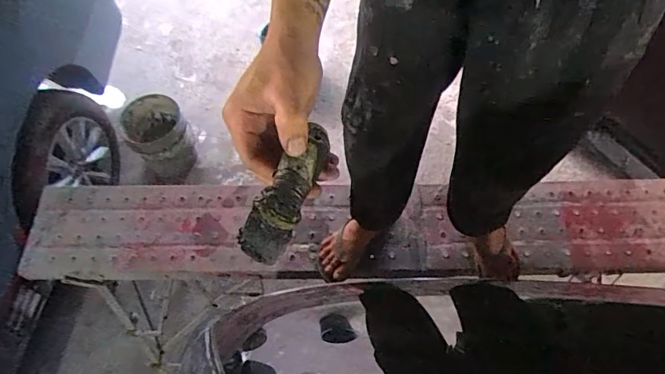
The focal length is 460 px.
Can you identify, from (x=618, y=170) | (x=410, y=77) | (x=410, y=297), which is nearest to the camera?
(x=410, y=77)

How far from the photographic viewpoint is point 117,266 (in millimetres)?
1113

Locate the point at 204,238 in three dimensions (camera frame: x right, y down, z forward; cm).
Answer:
(-33.0, 13.3, 117.5)

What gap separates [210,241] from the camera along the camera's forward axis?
1.170m

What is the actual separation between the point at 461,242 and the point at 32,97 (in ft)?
5.608

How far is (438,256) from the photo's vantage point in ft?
3.781

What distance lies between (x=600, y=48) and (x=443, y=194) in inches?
27.98

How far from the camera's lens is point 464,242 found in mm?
1157

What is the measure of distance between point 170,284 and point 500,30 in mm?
1642

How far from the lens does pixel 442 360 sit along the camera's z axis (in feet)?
3.401

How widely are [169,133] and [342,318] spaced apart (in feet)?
5.035

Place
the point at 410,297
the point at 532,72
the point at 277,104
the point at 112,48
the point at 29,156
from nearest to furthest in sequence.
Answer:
the point at 277,104 < the point at 532,72 < the point at 410,297 < the point at 29,156 < the point at 112,48

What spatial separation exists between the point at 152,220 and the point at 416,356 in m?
0.750

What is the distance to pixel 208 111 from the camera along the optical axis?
2521mm

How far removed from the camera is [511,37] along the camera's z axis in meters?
0.601

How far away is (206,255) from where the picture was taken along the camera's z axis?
115.1 centimetres

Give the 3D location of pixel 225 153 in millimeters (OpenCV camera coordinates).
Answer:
(-566, -174, 2442)

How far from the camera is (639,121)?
2.082 m

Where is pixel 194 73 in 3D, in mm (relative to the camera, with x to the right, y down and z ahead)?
(-807, -659, 2719)

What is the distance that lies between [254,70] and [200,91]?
2.413 m

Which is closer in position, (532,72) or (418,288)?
(532,72)

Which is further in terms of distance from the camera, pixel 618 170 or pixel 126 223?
pixel 618 170

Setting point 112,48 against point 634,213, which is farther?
point 112,48
